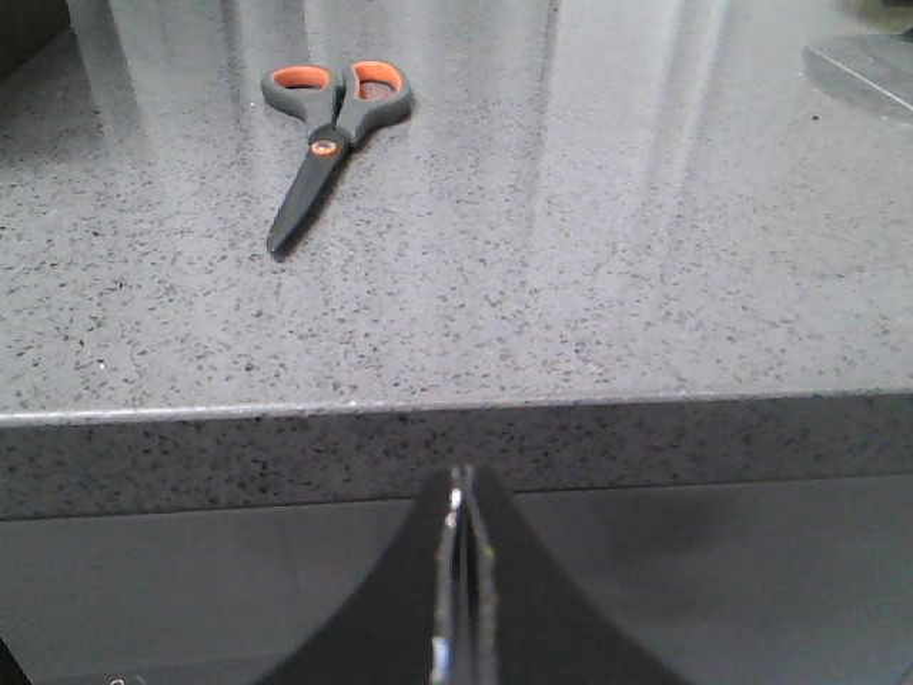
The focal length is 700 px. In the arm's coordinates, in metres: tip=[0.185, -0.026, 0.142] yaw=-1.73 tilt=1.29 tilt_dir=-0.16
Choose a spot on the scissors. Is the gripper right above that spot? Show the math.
Scissors: at (331, 136)
Spot straight below the gripper: (465, 645)
Offset right in the image ≈ -0.056 m
Offset up in the image ≈ 0.235 m
Image right, in the arm's axes = (cos(yaw), sin(yaw)) = (cos(-1.73), sin(-1.73)) = (-0.159, -0.987)
Image up, in the arm's axes = (-sin(yaw), cos(yaw)) = (0.987, -0.159)
Move = offset right × image right + offset up × image up = -0.056 × (-0.159, -0.987) + 0.235 × (0.987, -0.159) = (0.241, 0.018) m
New position = tip + move = (0.185, -0.026) + (0.241, 0.018) = (0.426, -0.008) m
Distance to move = √(0.241² + 0.018²) = 0.242 m
Lined up (within 0.02 m)? 0.242 ≥ 0.02, so no
